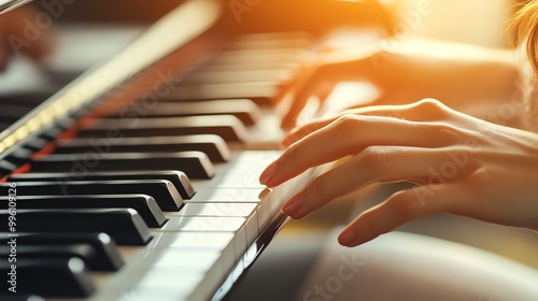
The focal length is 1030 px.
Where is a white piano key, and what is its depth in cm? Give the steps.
Pixel: (216, 227)
Endpoints: (168, 220), (256, 235)
Size in the image = √((256 − 168)² + (235 − 220)²) = 89 px
Actual size ≈ 4.5 cm
Distance from the camera = focal length × actual size ÷ size in the image = 1030 × 4.5 ÷ 89 = 52.1 cm
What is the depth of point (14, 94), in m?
0.57
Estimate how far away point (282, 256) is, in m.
0.66
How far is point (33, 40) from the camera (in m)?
0.59
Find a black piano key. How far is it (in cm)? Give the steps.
Pixel: (165, 174)
Endpoints: (10, 176), (188, 181)
Size in the image = √((188 − 10)² + (181 − 176)²) = 178 px
Actual size ≈ 9.7 cm
Distance from the camera = focal length × actual size ÷ size in the image = 1030 × 9.7 ÷ 178 = 56.1 cm
